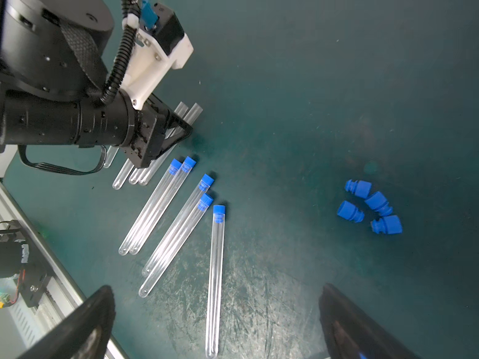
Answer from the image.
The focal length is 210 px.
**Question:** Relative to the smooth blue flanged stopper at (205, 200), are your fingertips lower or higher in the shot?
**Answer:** In the shot, the fingertips appear lower than the smooth blue flanged stopper at (205, 200).

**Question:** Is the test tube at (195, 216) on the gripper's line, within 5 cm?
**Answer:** Nope.

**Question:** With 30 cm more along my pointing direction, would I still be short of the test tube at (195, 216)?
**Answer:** Nope.

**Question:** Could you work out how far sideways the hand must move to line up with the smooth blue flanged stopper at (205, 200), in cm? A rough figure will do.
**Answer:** 1 cm left, more or less.

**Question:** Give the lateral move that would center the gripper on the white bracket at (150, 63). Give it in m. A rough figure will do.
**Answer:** Should be 0.06 m left.

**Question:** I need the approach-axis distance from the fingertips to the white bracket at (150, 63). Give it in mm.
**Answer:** That'd be 168 mm.

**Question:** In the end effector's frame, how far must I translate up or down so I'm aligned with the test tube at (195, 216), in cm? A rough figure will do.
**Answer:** It's 8 cm down in the gripper's frame.

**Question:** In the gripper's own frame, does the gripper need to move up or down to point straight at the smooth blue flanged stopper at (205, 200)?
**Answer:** The gripper should go down.

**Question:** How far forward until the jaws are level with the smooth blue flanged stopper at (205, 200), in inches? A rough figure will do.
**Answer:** Around 7 in to go.

